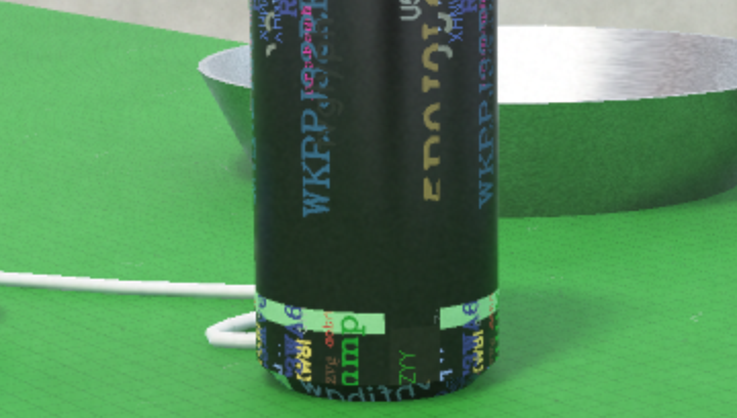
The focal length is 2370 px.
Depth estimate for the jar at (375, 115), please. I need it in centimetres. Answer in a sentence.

The image puts the jar at (375, 115) at a depth of 59.1 centimetres.

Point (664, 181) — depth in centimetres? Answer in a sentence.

Looking through the camera, point (664, 181) is about 86.0 centimetres away.

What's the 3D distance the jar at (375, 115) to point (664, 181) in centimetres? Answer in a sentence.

The jar at (375, 115) and point (664, 181) sit about 28.9 centimetres from each other.

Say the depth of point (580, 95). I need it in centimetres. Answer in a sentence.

Relative to the camera, point (580, 95) sits at a depth of 103.3 centimetres.

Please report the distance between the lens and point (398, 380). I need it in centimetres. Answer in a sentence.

The distance between the lens and point (398, 380) is 60.5 centimetres.

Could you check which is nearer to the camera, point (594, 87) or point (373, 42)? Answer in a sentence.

Of point (594, 87) and point (373, 42), the shallower in depth is point (373, 42).

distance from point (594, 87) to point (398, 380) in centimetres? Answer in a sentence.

The straight-line distance between point (594, 87) and point (398, 380) is 44.7 centimetres.

